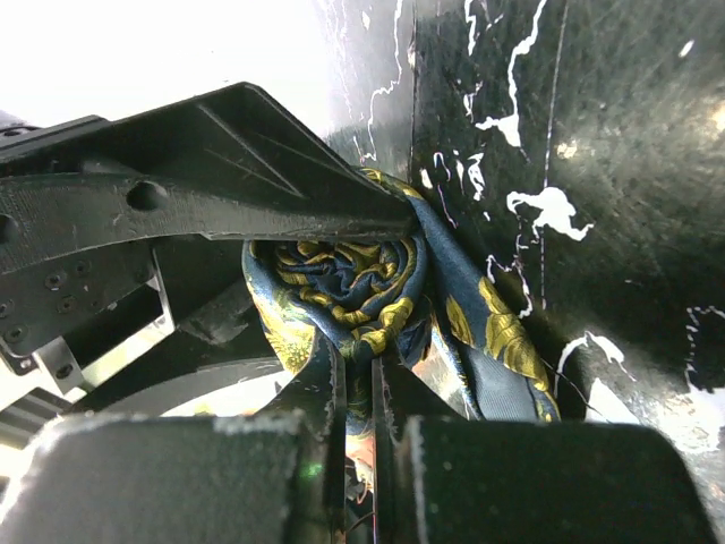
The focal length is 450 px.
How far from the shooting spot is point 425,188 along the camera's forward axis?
140 millimetres

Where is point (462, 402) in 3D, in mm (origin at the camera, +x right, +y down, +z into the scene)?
(42, 56, 196)

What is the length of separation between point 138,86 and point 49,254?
2.398 feet

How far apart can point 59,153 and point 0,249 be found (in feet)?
0.091

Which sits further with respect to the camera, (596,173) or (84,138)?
(84,138)

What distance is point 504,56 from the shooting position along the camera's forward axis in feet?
0.264

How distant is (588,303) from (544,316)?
18 millimetres

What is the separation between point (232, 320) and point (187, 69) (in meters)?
0.675

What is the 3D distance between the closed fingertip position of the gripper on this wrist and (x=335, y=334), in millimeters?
22

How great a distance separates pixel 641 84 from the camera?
0.058m

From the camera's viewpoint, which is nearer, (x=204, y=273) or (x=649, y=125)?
(x=649, y=125)

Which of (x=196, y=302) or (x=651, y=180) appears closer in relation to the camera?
(x=651, y=180)

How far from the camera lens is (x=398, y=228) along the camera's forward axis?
0.445 feet

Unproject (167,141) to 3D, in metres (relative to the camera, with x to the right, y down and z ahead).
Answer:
(-0.060, -0.041, 0.133)

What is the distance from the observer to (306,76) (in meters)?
0.214

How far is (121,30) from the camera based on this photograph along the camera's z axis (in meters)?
0.637

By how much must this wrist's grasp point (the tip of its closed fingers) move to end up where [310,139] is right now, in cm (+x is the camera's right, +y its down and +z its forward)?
(-1.7, -6.6, 0.0)

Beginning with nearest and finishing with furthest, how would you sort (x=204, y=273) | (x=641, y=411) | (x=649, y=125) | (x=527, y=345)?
(x=649, y=125)
(x=641, y=411)
(x=527, y=345)
(x=204, y=273)

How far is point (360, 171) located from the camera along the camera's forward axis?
15.2 centimetres

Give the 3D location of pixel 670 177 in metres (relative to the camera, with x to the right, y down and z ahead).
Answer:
(0.041, -0.014, 0.060)

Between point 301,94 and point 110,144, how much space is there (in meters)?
0.140

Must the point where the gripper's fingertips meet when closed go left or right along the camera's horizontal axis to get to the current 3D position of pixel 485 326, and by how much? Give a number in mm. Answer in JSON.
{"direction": "right", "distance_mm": 34}

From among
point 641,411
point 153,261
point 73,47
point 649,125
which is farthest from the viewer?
point 73,47

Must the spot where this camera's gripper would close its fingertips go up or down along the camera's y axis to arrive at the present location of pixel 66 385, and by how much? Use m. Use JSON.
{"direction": "down", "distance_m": 0.019}

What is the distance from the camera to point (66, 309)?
13.8cm

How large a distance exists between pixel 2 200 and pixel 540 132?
114mm

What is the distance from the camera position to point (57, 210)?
0.105 m
